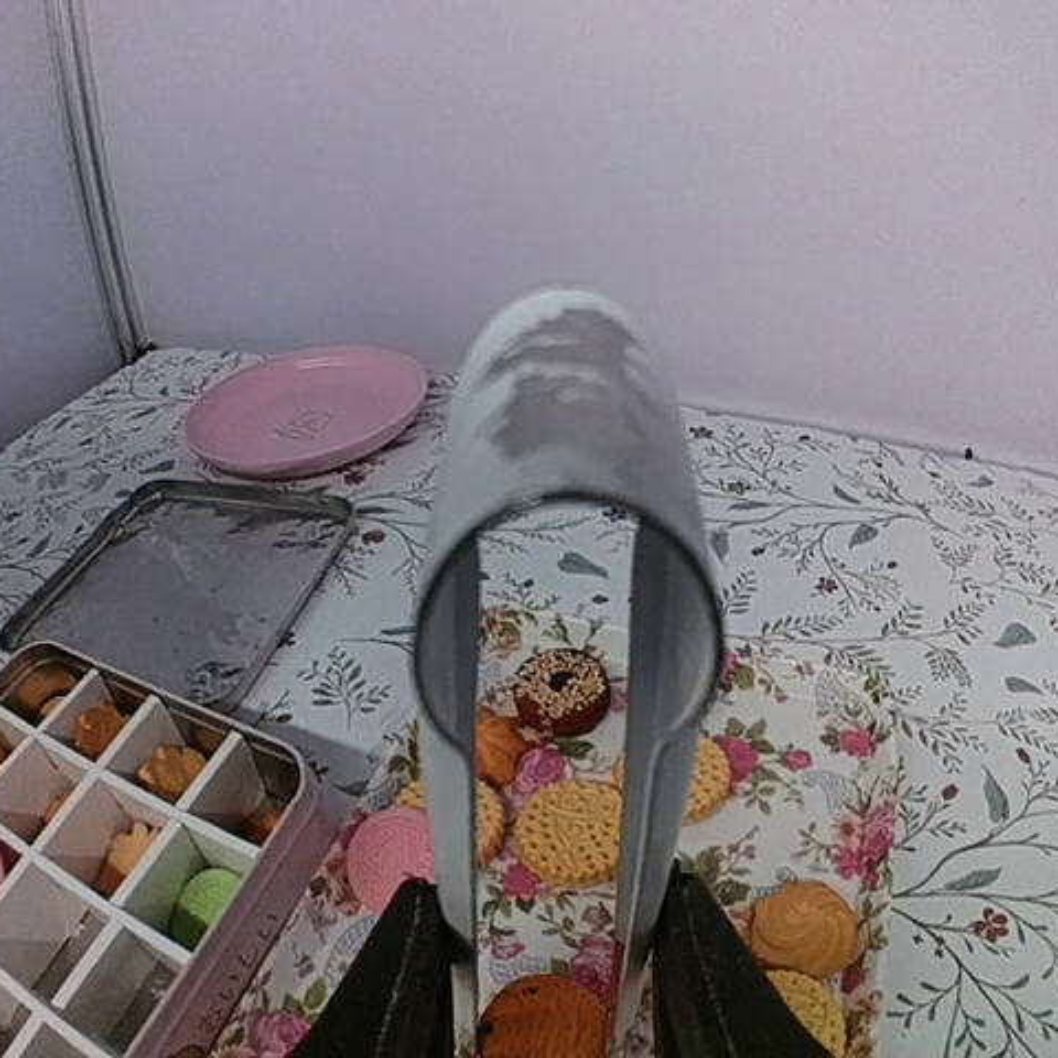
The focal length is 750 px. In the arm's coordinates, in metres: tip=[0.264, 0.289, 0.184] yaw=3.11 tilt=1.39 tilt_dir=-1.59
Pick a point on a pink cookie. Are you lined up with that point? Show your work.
Pink cookie: pixel (391, 849)
Going straight down, the gripper lands: below the picture
Gap right in the picture ≈ -0.067 m
Gap up in the picture ≈ 0.099 m
Picture right, in the arm's axes = (cos(yaw), sin(yaw)) = (cos(3.11), sin(3.11)) = (-1.000, 0.032)
Picture up, in the arm's axes = (-sin(yaw), cos(yaw)) = (-0.032, -1.000)
Move = gap right × picture right + gap up × picture up = -0.067 × (-1.000, 0.032) + 0.099 × (-0.032, -1.000) = (0.064, -0.101) m
Goal = tip + move = (0.264, 0.289) + (0.064, -0.101) = (0.328, 0.188) m
Distance to move = √(0.064² + (-0.101)²) = 0.120 m
Lined up (within 0.02 m)? 0.120 ≥ 0.02, so no
